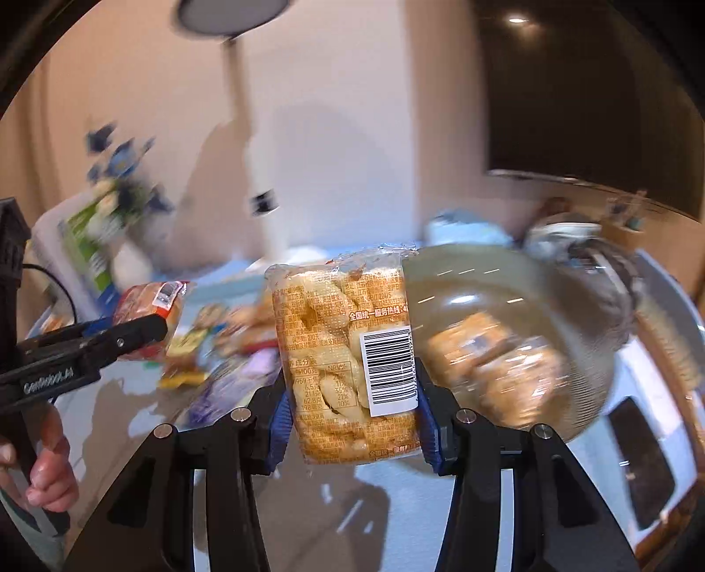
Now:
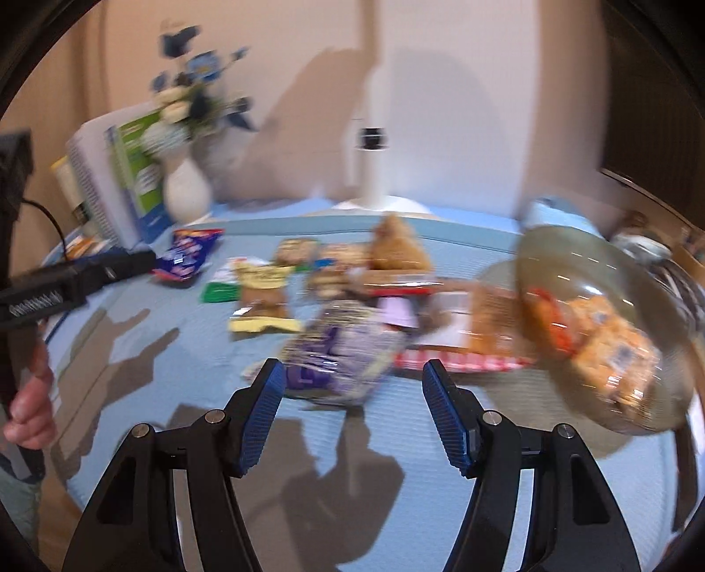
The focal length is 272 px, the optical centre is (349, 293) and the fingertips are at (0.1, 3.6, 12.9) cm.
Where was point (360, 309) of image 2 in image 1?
[232, 366]
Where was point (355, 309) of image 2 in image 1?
[229, 365]
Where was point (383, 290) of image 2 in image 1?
[252, 346]
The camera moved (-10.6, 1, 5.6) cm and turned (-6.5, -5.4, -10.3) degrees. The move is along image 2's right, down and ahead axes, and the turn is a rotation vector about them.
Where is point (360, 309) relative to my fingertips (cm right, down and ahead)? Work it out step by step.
Same point in image 1: (232, 366)
Lens distortion: too large to triangulate
Depth by eye ≈ 20.3 cm
Right of the camera = (x - centre x) * depth / focal length = (360 - 349) * 20.3 / 272 = 0.8 cm
Down from the camera = (y - centre y) * depth / focal length = (309 - 293) * 20.3 / 272 = 1.2 cm
From the fingertips = (right, down, depth) - fingertips = (0.8, 1.2, 20.3) - (0.1, 3.6, 12.9) = (0.7, -2.4, 7.4) cm
Between the fingers? no
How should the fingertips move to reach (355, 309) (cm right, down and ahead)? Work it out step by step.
Same point in image 1: (229, 365)
Lens distortion: too large to triangulate
Depth by eye ≈ 20.3 cm
Right of the camera = (x - centre x) * depth / focal length = (355 - 349) * 20.3 / 272 = 0.4 cm
Down from the camera = (y - centre y) * depth / focal length = (309 - 293) * 20.3 / 272 = 1.2 cm
From the fingertips = (right, down, depth) - fingertips = (0.4, 1.2, 20.3) - (0.1, 3.6, 12.9) = (0.3, -2.4, 7.4) cm
Between the fingers? no
